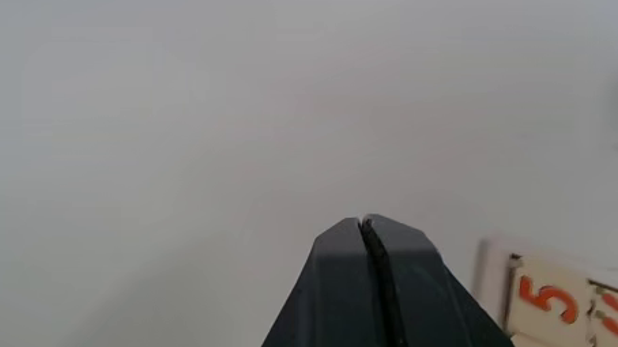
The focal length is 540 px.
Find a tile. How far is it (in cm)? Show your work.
Pixel: (550, 298)
Edge pixels: (511, 291), (587, 318)
Size in pixels = sqrt((587 - 511)^2 + (318 - 291)^2) = 81 px
Actual size ≈ 2.7 cm
Depth = focal length * actual size / size in pixels = 540 * 2.7 / 81 = 18.0 cm
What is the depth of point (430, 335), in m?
0.07
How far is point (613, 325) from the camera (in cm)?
18.5
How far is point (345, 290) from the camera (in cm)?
7.0
